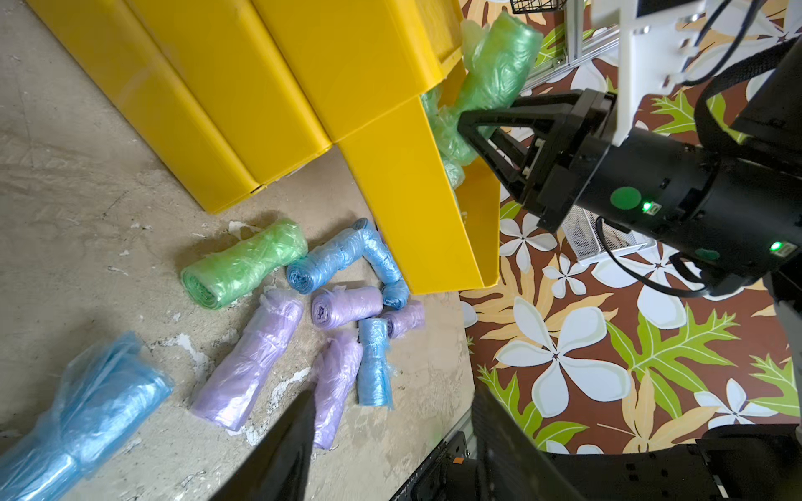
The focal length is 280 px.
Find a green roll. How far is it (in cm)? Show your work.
Pixel: (218, 279)
Endpoints: (236, 244), (257, 286)
Apparent size = sqrt((257 - 236)^2 + (286 - 244)^2) = 47 px
Actual size ≈ 3.7 cm
Depth = focal length * actual size / apparent size = 280 * 3.7 / 47 = 22.0 cm
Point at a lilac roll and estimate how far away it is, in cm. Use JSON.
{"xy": [227, 397], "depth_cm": 20.3}
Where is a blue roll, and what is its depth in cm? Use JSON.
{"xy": [374, 390], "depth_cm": 34.1}
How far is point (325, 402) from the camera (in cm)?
27.4
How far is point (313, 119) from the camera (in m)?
0.165
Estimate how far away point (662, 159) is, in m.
0.168
